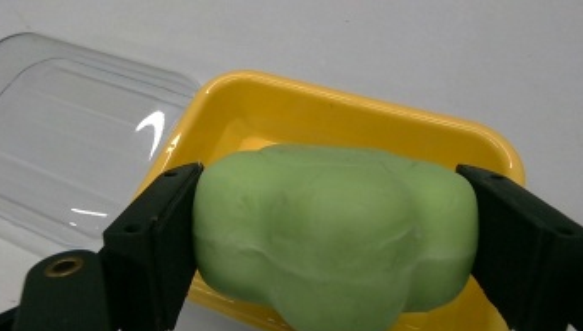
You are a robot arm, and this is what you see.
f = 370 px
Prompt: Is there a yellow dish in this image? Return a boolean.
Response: True

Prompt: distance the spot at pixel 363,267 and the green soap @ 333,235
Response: Around 0.8 centimeters

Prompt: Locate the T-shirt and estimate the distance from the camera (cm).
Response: I can't find the T-shirt in this picture.

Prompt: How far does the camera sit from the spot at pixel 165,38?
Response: Around 22.5 centimeters

